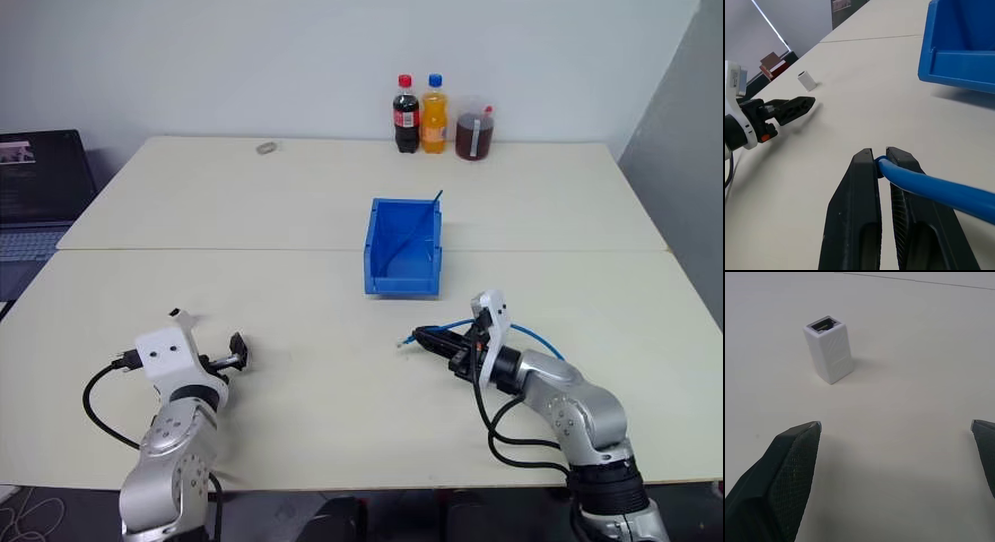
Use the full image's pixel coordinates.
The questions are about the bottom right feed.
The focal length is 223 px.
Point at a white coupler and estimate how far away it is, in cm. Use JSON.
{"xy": [830, 351], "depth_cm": 12.5}
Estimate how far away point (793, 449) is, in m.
0.070
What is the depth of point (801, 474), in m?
0.076
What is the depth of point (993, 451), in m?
0.083
